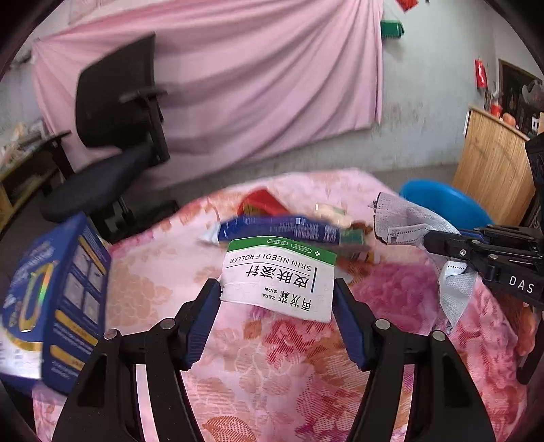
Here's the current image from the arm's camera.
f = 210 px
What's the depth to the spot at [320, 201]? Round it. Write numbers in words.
twelve inches

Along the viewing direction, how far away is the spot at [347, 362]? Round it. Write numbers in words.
four inches

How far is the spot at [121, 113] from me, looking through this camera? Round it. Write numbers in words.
twenty-three inches

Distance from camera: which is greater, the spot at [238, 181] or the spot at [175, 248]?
the spot at [238, 181]

